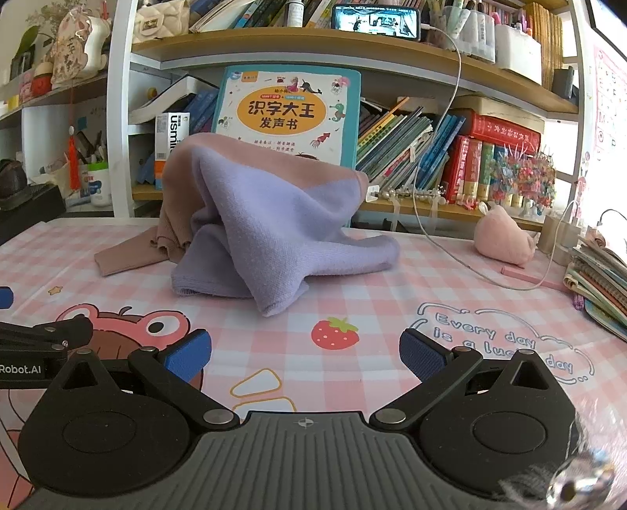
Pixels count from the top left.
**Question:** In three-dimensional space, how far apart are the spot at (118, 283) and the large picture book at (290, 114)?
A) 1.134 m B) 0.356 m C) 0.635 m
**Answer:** B

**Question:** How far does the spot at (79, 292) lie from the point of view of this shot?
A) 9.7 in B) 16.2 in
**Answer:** A

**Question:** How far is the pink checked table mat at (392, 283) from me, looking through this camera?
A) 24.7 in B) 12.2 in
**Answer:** B

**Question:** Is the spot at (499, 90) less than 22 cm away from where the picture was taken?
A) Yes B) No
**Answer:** B

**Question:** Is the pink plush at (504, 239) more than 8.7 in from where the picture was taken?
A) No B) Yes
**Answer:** B

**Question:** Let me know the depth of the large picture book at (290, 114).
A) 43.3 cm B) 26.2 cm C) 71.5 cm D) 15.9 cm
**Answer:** A

